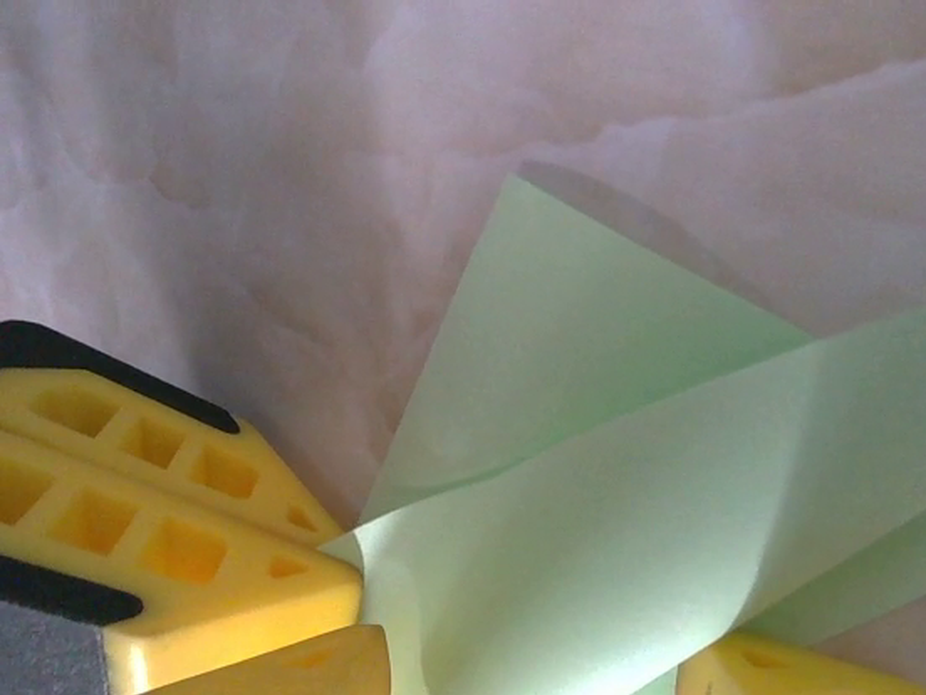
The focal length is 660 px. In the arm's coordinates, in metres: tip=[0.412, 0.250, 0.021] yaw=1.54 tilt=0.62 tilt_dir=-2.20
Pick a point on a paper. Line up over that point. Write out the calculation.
Paper: at (534, 591)
Going straight down, the gripper lands at: (548, 653)
Offset right in the image ≈ -0.003 m
Offset up in the image ≈ 0.008 m
Image right, in the arm's axes = (cos(yaw), sin(yaw)) = (cos(1.54), sin(1.54)) = (0.031, 1.000)
Image up, in the arm's axes = (-sin(yaw), cos(yaw)) = (-1.000, 0.031)
Move = offset right × image right + offset up × image up = -0.003 × (0.031, 1.000) + 0.008 × (-1.000, 0.031) = (-0.008, -0.003) m
New position = tip + move = (0.412, 0.250) + (-0.008, -0.003) = (0.404, 0.247) m
Length of the move = √((-0.008)² + (-0.003)²) = 0.009 m
Lined up before the move (within 0.02 m)? 0.009 < 0.02, so yes
